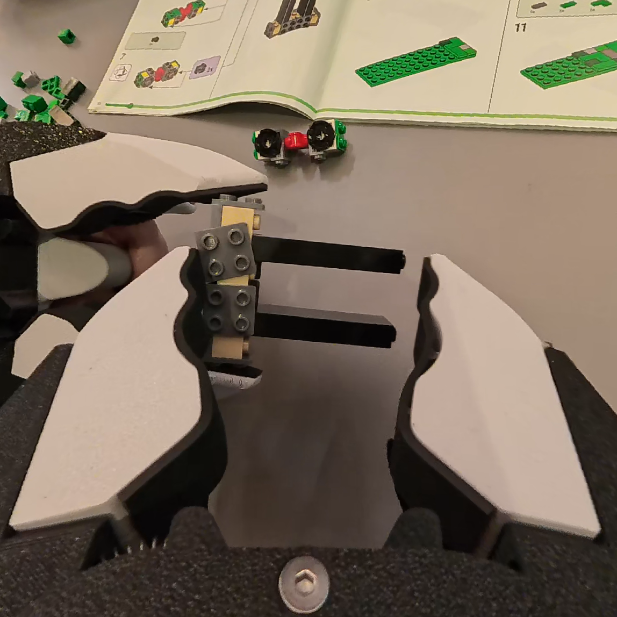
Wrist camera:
From the look of it, the table at (575, 300) is 197 mm from the camera.
The surface at (163, 530) appears at a camera distance of 71 mm.
Taking depth into account, the surface at (533, 48) and the table at (575, 300) are 145 mm apart.
The surface at (588, 435) lies at roughly 72 mm from the camera.
The distance between the camera and the surface at (352, 99) comes out to 258 mm.
